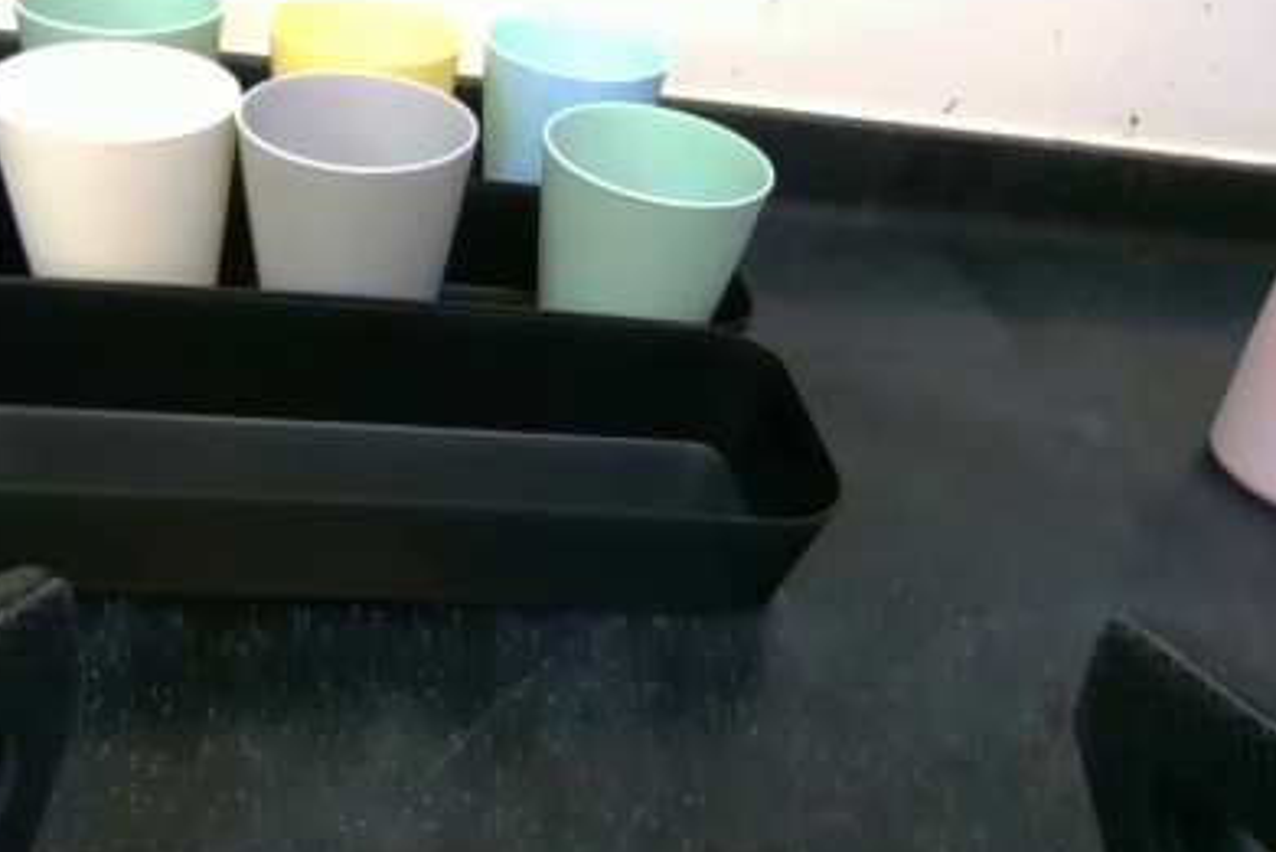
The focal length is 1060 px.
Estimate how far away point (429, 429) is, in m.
0.34
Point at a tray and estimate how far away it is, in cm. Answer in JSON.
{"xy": [168, 442], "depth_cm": 32.1}
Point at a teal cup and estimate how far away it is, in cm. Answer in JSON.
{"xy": [703, 177], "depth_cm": 36.4}
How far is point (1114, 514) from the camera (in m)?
0.36
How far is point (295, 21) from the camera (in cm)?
40.4
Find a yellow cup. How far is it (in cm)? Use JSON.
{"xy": [399, 24], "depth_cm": 42.0}
